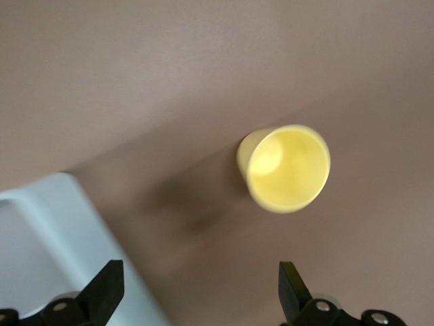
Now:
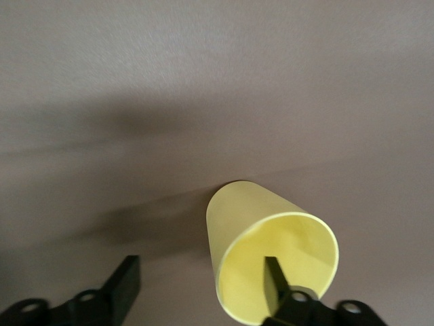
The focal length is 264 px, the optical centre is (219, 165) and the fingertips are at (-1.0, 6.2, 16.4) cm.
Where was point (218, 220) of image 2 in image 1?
[244, 152]
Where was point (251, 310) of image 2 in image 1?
[279, 200]
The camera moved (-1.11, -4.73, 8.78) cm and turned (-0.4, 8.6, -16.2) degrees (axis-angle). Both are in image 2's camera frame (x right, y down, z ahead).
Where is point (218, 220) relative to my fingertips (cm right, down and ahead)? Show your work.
Same point in image 1: (244, 152)
Lens distortion: small
Without the rotation = (244, 152) rotated by (0.4, -8.6, 16.2) degrees = (208, 152)
Disparity in y = 152 − 220 = -68 px
Pixels from centre = 152 − 165 = -13 px
Depth = (focal length × move down − pixels from centre × move ahead) ÷ disparity = (264 × (-4.73) − (-13) × 8.78) ÷ (-68) = (-1248.72 − (-114.14)) ÷ (-68) = -1134.58 ÷ (-68) = 16.7 cm
Right of the camera = (x − centre x) × depth ÷ focal length = (218 − 219) × 16.7 ÷ 264 = -0.1 cm
Down from the camera = (y − centre y) × depth ÷ focal length = (220 − 165) × 16.7 ÷ 264 = 3.5 cm
From the fingertips = (right, down, depth) − fingertips = (-0.1, 3.5, 16.7) − (-1.0, 6.2, 16.4) = (0.9, -2.7, 0.3) cm
Between the fingers? no
